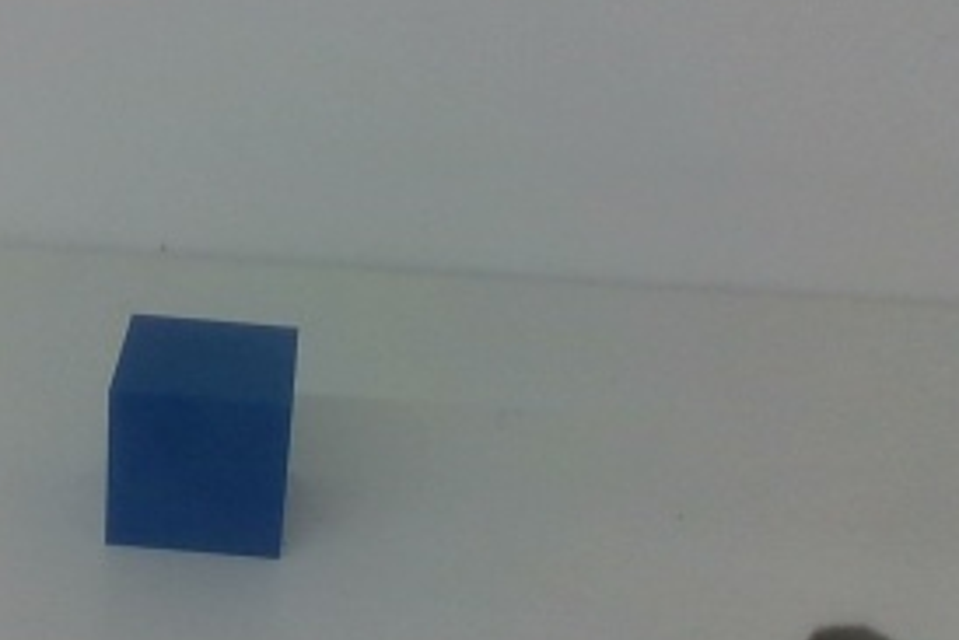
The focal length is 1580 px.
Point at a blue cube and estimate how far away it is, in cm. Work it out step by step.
Position in the image: (208, 372)
Edges: (189, 551), (207, 324)
Size in pixels = sqrt((207 - 189)^2 + (551 - 324)^2) = 228 px
Real size ≈ 6.6 cm
Depth = focal length * real size / size in pixels = 1580 * 6.6 / 228 = 45.7 cm
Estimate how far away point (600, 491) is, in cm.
50.5
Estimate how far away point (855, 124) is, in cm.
61.1
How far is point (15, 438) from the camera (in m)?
0.51
